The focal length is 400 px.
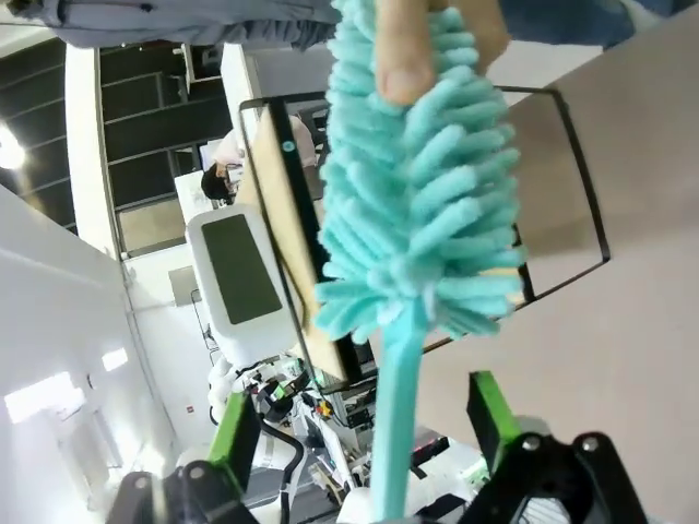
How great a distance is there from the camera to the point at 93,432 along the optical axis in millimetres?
2627

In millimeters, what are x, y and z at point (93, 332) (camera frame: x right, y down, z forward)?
(-2749, 672, 3554)

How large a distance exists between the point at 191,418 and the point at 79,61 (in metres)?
6.37

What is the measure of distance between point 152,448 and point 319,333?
201.88 inches

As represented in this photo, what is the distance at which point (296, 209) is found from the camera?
0.26 metres

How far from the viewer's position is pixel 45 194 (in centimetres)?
481.0

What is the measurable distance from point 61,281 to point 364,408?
115.58 inches

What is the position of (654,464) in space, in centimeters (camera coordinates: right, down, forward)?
(39.2, 25.2, 35.3)

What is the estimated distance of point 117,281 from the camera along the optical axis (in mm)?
5175

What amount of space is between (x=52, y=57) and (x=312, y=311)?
7.73 meters

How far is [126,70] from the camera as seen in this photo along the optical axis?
5.34m

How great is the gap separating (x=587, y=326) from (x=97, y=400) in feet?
12.78

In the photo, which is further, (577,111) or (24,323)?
(24,323)

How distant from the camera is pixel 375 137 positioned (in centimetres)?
13.3

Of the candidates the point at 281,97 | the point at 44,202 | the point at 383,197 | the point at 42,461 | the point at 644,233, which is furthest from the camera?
the point at 44,202

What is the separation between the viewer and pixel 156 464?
404.9 cm

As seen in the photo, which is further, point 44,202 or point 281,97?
point 44,202

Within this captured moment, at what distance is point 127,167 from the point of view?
5.54m

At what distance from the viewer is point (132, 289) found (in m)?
5.59

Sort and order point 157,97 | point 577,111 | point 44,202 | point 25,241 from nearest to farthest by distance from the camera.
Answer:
point 577,111, point 25,241, point 44,202, point 157,97

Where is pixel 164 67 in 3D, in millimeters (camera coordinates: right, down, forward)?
(-3201, -3481, 5626)

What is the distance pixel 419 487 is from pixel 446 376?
0.36 metres

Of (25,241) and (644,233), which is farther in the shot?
(25,241)
